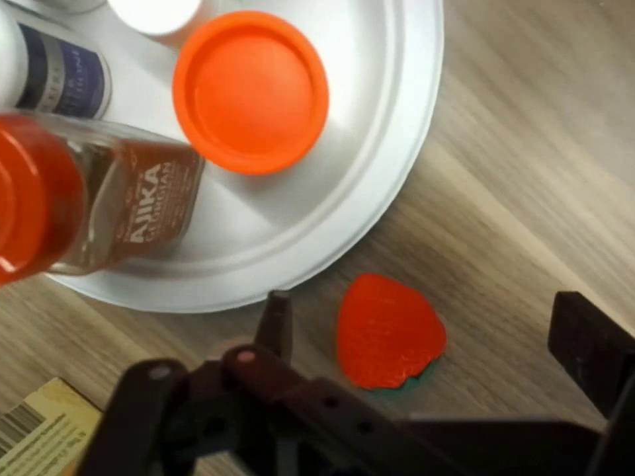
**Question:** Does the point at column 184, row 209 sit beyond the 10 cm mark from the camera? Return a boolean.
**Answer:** true

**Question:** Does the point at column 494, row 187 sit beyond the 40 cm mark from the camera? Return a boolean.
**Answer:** false

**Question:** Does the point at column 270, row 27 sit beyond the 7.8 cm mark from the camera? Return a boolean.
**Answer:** true

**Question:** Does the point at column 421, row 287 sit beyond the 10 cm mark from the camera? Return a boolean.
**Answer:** true

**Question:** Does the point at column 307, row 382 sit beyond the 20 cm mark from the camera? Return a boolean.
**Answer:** false

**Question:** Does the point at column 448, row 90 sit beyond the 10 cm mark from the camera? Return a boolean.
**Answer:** true

